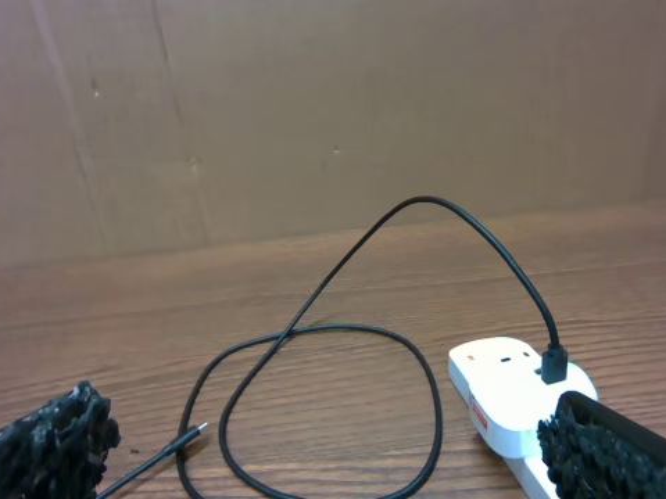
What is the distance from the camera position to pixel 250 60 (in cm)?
55.0

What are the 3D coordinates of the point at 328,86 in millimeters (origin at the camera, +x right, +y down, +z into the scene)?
(-6, -204, 563)

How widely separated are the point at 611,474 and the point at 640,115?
0.649m

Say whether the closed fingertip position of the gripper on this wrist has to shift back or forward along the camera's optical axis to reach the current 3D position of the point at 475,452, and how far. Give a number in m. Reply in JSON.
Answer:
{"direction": "forward", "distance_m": 0.197}

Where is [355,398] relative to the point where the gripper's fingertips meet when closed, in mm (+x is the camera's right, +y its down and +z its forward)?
(17, 81, 253)

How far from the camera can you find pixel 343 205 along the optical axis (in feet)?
2.061

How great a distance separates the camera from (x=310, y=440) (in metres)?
0.318

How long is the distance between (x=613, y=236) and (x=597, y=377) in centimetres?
26.7

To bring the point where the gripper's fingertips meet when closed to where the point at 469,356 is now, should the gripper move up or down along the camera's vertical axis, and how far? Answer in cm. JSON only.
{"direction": "down", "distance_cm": 4.5}

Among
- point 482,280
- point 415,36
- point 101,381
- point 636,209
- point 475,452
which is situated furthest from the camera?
point 636,209

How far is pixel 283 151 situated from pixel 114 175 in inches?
9.14

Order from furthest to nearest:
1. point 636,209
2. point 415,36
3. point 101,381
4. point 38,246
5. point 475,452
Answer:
point 38,246 → point 636,209 → point 415,36 → point 101,381 → point 475,452

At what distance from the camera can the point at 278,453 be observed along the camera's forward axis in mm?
310

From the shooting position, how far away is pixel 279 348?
1.361ft

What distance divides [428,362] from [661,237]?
35.4cm

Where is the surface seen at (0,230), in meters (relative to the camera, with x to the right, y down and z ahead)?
(-0.474, -0.027, 0.639)

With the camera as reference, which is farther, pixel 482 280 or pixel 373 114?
pixel 373 114

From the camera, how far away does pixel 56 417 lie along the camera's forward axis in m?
0.078

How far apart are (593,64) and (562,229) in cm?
20.8

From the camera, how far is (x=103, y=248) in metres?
0.651

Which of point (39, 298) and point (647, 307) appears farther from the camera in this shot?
point (39, 298)

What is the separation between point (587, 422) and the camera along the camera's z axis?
0.271 ft

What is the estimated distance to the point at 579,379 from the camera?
0.850 ft

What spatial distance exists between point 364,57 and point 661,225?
0.420 m

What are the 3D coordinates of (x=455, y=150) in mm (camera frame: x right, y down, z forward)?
(163, -132, 596)

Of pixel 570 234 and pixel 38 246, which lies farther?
pixel 38 246

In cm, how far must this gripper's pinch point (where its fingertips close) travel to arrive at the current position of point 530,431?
19.6
